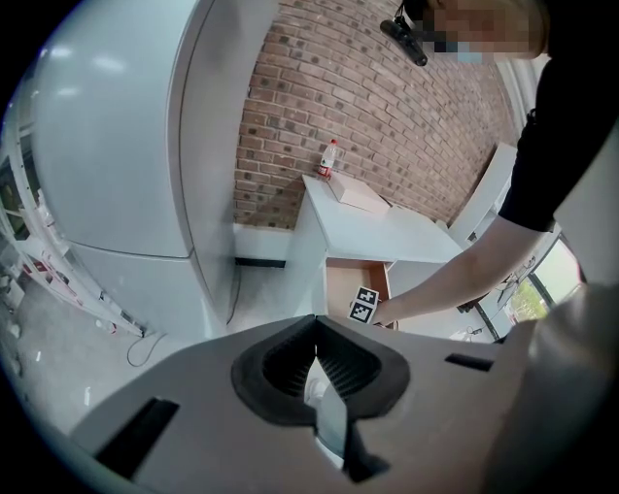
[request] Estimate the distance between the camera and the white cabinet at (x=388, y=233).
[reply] Depth: 21.5 inches.
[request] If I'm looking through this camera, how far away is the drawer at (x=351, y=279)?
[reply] Close to 24.6 inches.
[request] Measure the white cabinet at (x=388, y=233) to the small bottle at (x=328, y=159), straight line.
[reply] My estimate is 18.7 inches.
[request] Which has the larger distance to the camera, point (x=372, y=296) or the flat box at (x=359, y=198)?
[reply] I think the flat box at (x=359, y=198).
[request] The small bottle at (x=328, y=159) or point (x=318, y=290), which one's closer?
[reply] It's point (x=318, y=290).
